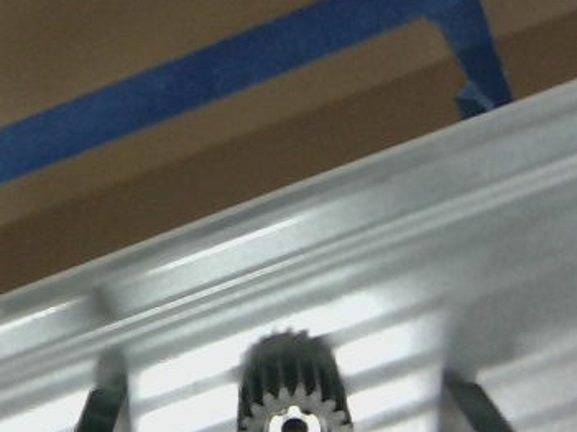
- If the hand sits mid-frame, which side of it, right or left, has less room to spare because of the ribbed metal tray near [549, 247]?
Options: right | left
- right
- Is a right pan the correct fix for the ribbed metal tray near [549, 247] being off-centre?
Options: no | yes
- yes
